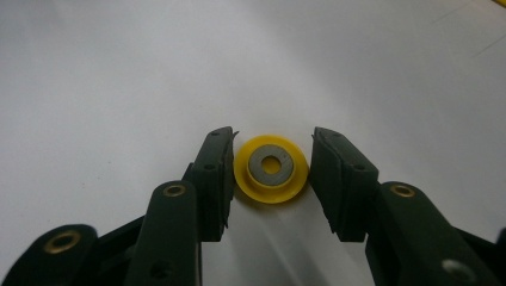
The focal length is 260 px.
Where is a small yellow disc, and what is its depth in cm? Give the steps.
Location: (271, 191)
Edges: (245, 143), (295, 194)
Size in pixels = sqrt((295 - 245)**2 + (194 - 143)**2) = 71 px
Actual size ~ 2.6 cm
Depth = focal length * actual size / size in pixels = 260 * 2.6 / 71 = 9.5 cm
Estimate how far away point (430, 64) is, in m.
0.140
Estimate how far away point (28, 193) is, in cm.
10.2
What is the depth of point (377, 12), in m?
0.160
